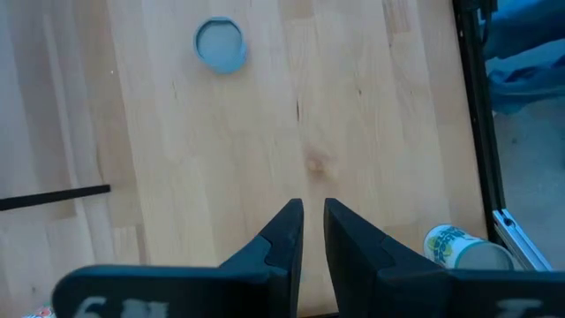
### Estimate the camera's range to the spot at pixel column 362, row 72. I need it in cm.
39.5 centimetres.

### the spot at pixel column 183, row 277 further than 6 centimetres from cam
No.

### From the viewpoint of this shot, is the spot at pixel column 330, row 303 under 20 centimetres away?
No.

